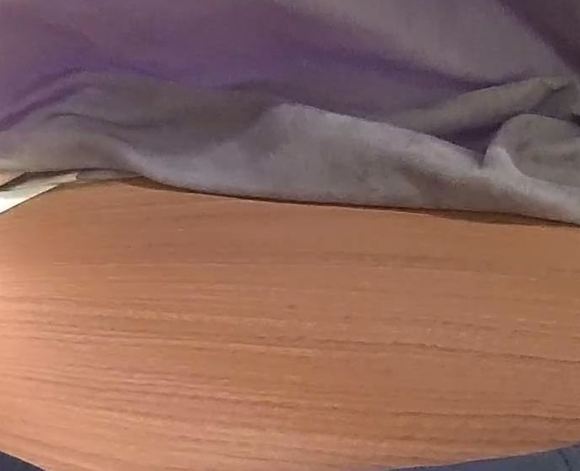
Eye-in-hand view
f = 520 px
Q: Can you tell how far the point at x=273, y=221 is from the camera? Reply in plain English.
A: Relative to the camera, the point at x=273, y=221 sits at a depth of 26.6cm.
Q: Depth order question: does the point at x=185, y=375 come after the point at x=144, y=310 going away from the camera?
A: No.
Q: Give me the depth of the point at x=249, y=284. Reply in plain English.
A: The depth of the point at x=249, y=284 is 22.9cm.
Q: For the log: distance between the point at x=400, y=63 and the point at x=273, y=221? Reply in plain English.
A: Measured in 3D, the distance from the point at x=400, y=63 to the point at x=273, y=221 is 11.0cm.
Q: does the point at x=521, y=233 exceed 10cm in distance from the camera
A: Yes.
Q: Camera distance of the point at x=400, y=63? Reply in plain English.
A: The camera is separated from the point at x=400, y=63 by 27.0cm.
